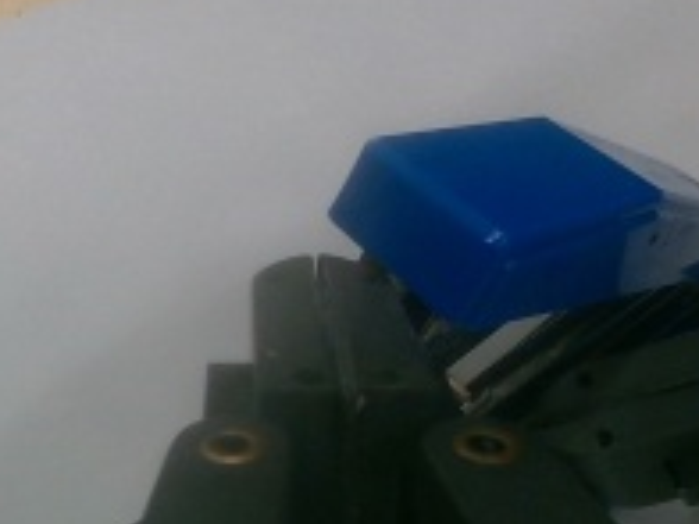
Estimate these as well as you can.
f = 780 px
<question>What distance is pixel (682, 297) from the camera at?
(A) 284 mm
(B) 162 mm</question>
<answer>B</answer>
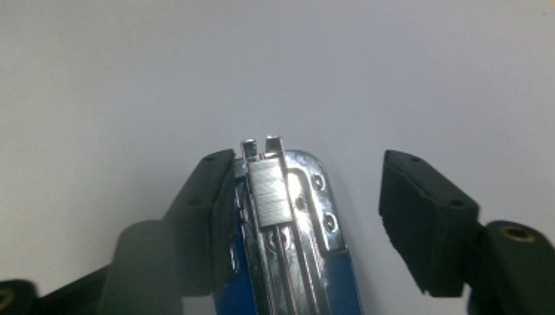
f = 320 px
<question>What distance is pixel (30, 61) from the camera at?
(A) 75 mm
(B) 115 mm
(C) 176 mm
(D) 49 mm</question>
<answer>C</answer>
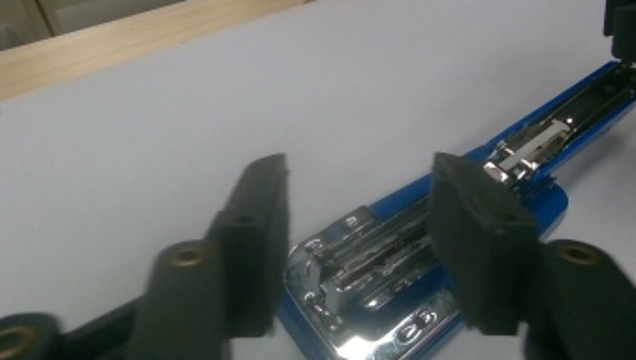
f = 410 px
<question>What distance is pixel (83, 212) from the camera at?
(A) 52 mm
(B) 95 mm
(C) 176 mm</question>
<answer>C</answer>
